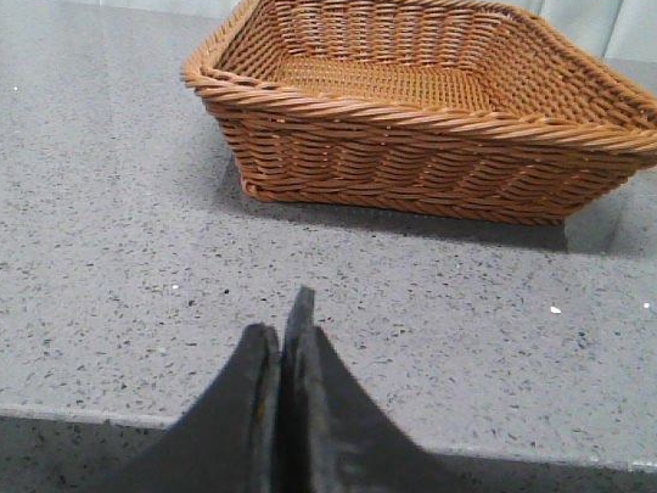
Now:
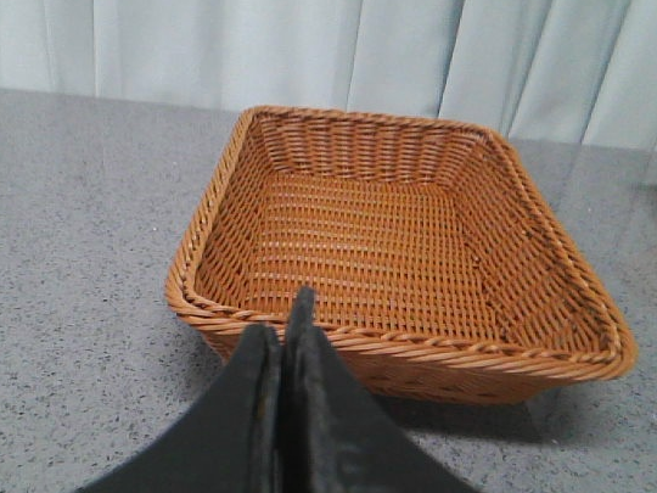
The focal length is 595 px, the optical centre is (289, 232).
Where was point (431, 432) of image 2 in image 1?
[468, 241]
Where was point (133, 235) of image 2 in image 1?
[141, 95]
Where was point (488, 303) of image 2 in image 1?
hidden
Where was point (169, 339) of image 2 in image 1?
[183, 166]
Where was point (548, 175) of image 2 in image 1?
hidden
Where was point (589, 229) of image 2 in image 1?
hidden
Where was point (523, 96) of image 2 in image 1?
[544, 4]
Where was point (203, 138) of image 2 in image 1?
hidden
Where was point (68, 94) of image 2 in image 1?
[72, 2]
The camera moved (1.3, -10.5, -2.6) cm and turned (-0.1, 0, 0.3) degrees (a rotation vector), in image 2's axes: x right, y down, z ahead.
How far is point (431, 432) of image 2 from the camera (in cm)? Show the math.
Same point in image 1: (468, 241)
Lens distortion: small
Corrected for the turn = (468, 241) rotated by (0.1, 0, -0.3) degrees = (468, 239)
Shift in y = 239 − 432 = -193 px
Pixels from centre = 239 − 232 = 7 px
Depth = (focal length × move down − pixels from centre × move ahead) / shift = (595 × (-10.5) − 7 × (-2.6)) / (-193) = (-6247.5 − (-18.2)) / (-193) = -6229.3 / (-193) = 32.3 cm
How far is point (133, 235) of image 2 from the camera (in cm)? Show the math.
Same point in image 1: (141, 95)
Lens distortion: small
Corrected for the turn = (141, 95) rotated by (0.1, 0, -0.3) degrees = (140, 95)
Shift in y = 95 − 235 = -140 px
Pixels from centre = 95 − 232 = -137 px
Depth = (focal length × move down − pixels from centre × move ahead) / shift = (595 × (-10.5) − (-137) × (-2.6)) / (-140) = (-6247.5 − 356.2) / (-140) = -6603.7 / (-140) = 47.2 cm
